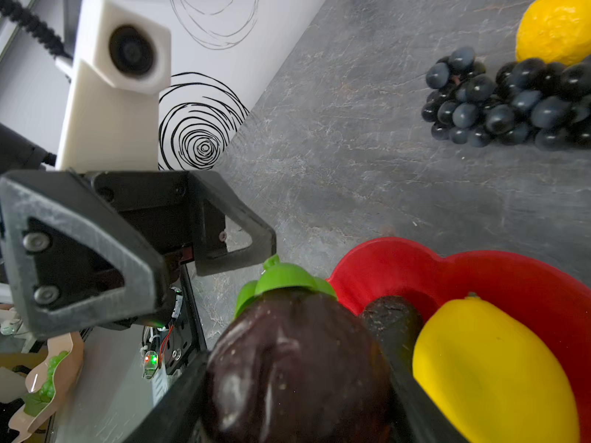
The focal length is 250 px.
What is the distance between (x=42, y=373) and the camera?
25.59 inches

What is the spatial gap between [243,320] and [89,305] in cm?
6.7

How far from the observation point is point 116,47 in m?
0.115

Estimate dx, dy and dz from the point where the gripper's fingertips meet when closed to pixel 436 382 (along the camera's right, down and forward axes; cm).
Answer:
(7.6, 3.0, 3.8)

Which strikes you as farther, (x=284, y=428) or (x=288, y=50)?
(x=288, y=50)

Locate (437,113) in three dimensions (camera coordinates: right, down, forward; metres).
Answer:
(0.133, -0.095, 0.233)

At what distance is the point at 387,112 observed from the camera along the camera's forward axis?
31.6 cm

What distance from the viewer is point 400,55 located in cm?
34.3

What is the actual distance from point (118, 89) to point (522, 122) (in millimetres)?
256

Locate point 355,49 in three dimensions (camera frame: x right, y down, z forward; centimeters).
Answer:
(10.1, -27.2, 41.9)

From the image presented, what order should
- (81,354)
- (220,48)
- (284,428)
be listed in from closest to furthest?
(284,428) < (220,48) < (81,354)

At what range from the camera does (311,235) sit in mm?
315

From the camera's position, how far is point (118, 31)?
0.371 feet

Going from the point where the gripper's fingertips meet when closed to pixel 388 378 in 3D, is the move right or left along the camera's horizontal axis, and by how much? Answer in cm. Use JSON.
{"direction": "right", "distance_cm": 2.8}

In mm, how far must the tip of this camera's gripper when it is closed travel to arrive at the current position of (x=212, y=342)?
305

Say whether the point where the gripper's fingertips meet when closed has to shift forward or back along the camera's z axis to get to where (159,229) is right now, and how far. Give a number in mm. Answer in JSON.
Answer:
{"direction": "forward", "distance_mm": 60}

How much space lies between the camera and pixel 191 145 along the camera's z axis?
633 mm

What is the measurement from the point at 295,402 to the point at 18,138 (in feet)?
0.716

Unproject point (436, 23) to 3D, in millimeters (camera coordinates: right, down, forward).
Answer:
(183, -241, 323)

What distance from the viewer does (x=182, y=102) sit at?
0.585 m

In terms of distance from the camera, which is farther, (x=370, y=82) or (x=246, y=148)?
(x=246, y=148)

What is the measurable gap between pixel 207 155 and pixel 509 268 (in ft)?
2.164

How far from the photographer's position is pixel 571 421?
0.365 ft

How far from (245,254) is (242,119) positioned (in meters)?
0.610

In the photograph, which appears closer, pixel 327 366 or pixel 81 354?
pixel 327 366

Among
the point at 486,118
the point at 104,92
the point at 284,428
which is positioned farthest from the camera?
the point at 486,118

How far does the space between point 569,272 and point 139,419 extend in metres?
0.544
